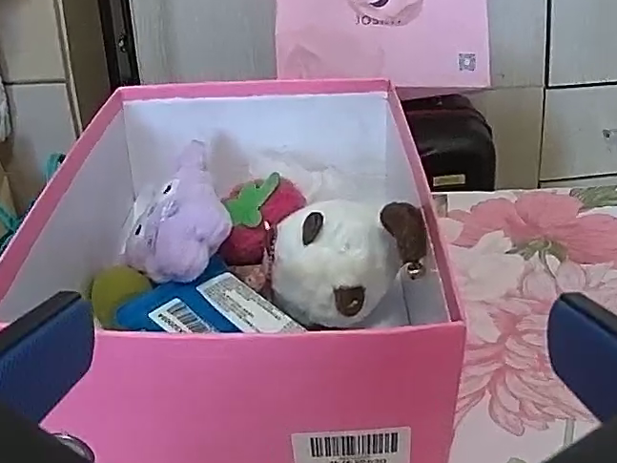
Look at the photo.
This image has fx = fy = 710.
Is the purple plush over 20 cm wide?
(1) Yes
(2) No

2

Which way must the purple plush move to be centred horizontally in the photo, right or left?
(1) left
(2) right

2

